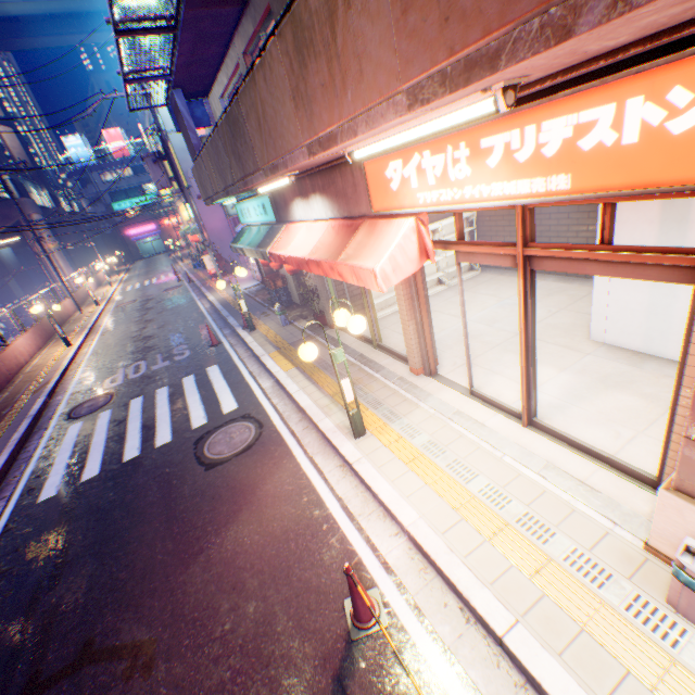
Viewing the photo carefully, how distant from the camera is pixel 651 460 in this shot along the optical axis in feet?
13.8

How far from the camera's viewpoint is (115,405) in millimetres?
9875

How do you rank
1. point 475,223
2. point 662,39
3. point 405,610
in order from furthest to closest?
point 475,223, point 405,610, point 662,39

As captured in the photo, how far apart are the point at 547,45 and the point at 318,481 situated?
542cm

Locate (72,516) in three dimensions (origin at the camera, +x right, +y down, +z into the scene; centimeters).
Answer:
(-488, 299, 616)

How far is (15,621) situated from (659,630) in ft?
23.9

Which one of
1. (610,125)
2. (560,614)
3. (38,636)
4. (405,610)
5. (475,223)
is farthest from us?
(475,223)

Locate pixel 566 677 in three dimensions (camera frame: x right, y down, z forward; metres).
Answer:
(1.74, 2.61, 2.76)

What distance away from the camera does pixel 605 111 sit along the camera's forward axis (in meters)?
2.41

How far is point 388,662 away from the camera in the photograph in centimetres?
327

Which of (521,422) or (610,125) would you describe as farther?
(521,422)

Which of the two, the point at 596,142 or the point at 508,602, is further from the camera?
the point at 508,602

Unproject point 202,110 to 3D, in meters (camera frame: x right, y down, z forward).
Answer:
(-4.80, -7.86, 11.52)

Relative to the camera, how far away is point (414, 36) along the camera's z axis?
230 centimetres

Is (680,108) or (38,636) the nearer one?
(680,108)

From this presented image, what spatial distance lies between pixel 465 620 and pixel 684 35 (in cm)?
473

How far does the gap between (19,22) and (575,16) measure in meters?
57.5

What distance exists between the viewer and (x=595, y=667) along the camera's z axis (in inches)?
109

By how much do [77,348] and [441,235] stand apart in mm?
16544

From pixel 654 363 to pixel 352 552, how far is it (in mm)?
5693

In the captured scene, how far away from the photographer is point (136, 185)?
60688 millimetres

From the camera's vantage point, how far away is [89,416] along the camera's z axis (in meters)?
9.65

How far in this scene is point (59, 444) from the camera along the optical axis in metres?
8.62
